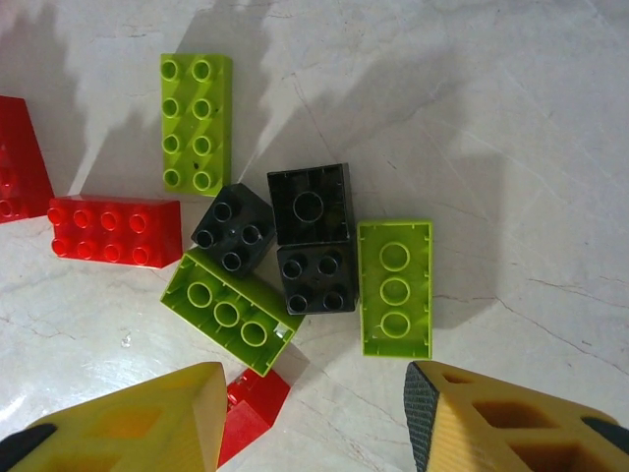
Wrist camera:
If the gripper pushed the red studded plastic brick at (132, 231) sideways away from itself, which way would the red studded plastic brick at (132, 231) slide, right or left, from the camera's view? left
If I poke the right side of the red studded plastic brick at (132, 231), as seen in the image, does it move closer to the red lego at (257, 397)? no
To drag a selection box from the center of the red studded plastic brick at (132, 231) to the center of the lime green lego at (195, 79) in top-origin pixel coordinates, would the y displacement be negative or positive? negative
